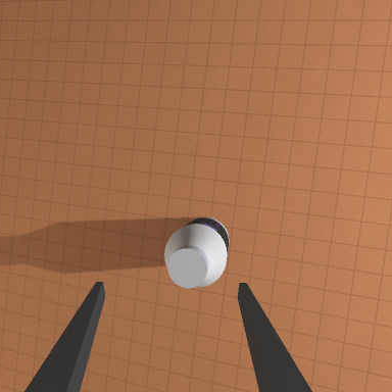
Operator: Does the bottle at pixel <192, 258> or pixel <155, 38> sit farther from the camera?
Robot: Probably pixel <155, 38>.
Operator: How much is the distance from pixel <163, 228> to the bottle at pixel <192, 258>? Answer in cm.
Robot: The distance is about 15.0 cm.
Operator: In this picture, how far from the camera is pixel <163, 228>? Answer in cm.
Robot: Roughly 36.4 cm from the viewpoint.
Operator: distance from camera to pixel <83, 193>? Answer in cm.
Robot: Close to 37.8 cm.
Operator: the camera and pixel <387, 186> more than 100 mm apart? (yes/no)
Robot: Yes
